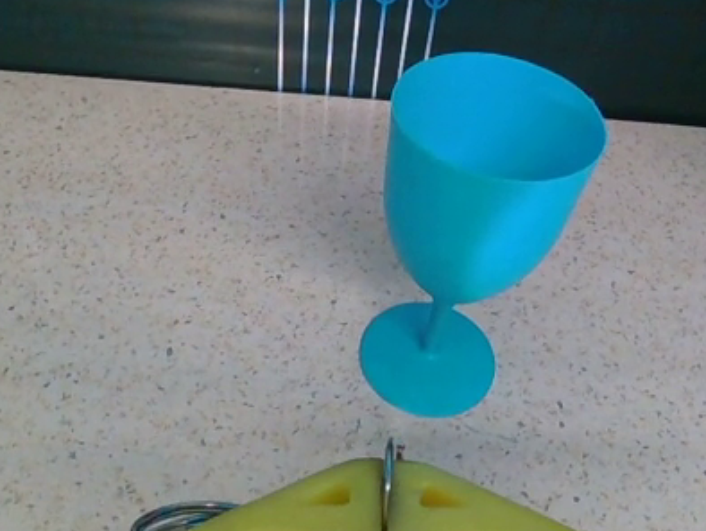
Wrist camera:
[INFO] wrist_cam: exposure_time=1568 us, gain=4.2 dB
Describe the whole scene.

A blue stemmed cup stands on a light countertop covered in small dark and tan specks. Behind it is a dark, slightly shiny panel with a row of thin blue and white lines near the top. Yellow-green gripper fingers reach in from the bottom, with some curved metal wire at the lower left.

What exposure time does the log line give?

The exposure time is 1568 us.

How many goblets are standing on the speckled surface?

There is one goblet.

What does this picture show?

A bright blue plastic-looking goblet stands on a pale speckled surface in front of a dark backdrop, with yellow-green gripper fingers at the bottom edge.

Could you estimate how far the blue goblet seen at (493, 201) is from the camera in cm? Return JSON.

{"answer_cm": 24.4}

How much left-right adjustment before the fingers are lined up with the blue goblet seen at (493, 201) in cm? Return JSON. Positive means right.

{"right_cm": 3.7}

